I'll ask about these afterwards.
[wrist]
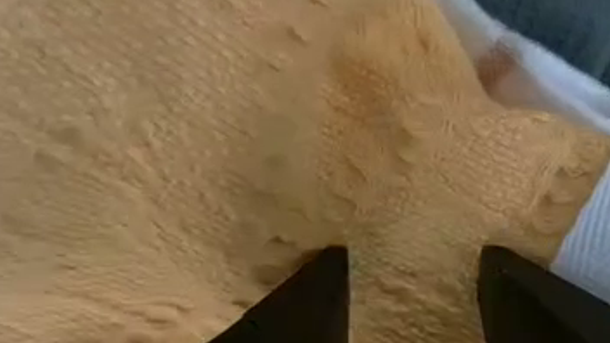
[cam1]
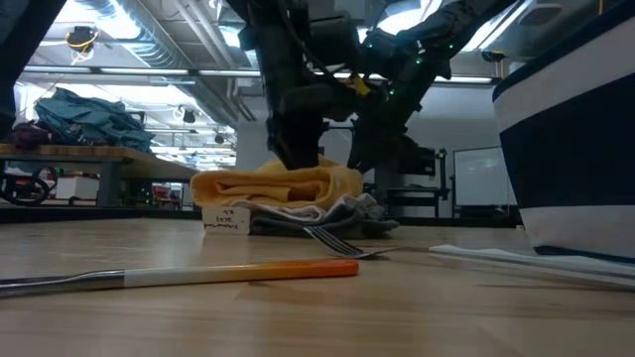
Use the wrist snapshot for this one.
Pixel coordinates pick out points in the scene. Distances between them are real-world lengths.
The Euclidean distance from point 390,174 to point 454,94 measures 1.9 centimeters.
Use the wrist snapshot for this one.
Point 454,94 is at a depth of 10.3 centimeters.
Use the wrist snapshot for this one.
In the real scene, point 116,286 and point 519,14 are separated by 9.9 centimeters, point to point.
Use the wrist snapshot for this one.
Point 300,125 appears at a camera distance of 10.3 centimeters.
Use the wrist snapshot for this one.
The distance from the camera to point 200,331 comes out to 10.8 centimeters.
